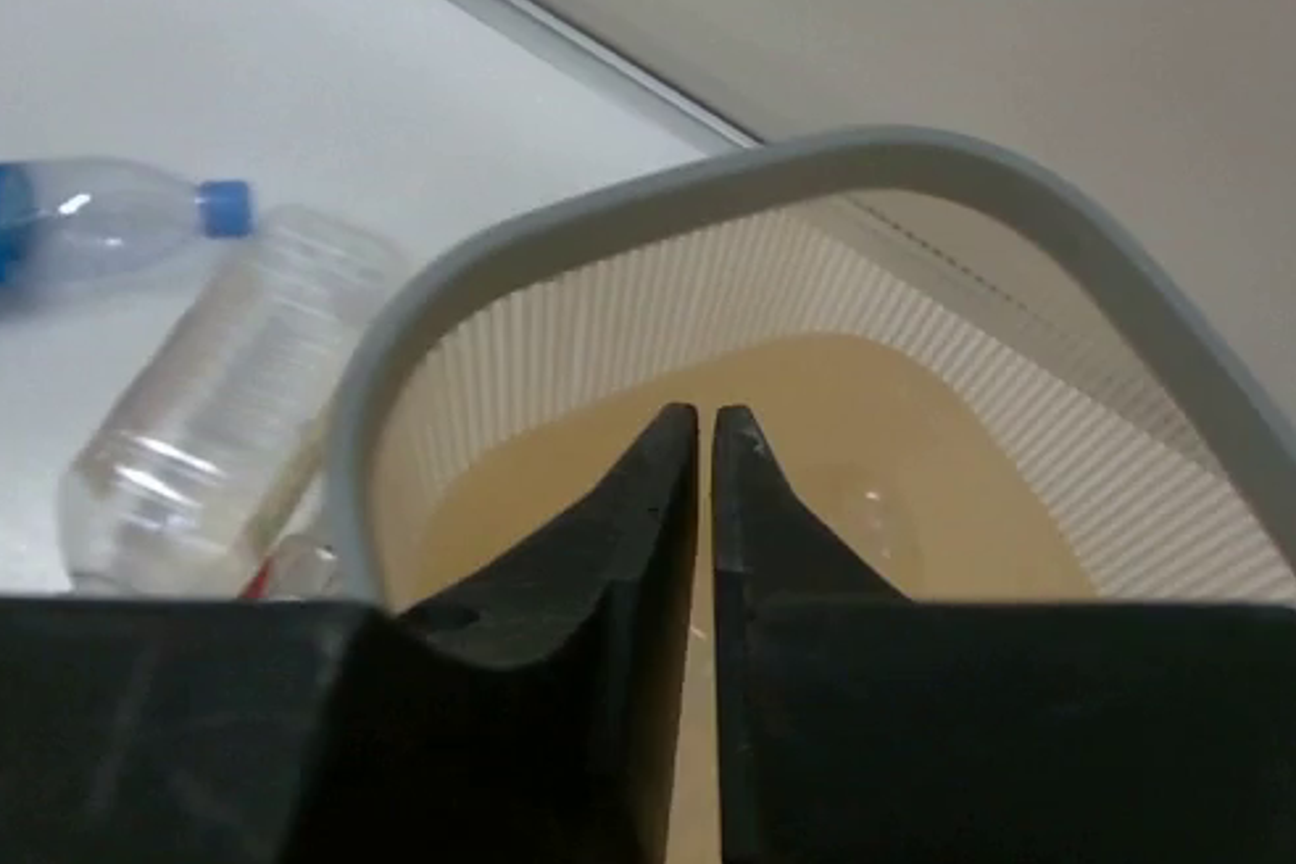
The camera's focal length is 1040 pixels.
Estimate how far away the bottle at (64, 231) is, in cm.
59.3
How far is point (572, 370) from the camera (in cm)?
33.8
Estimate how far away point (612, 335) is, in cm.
33.5
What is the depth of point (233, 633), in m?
0.03
